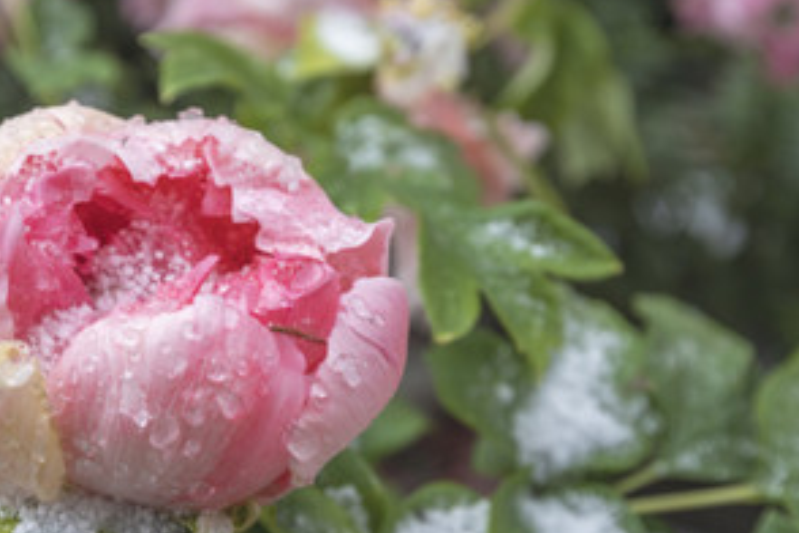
Measured side to side, is the pink petal located at (x=178, y=406) larger than 89 mm? Answer: No.
Looking at this photo, what's the depth of the pink petal located at (x=178, y=406)? Answer: ~311 mm.
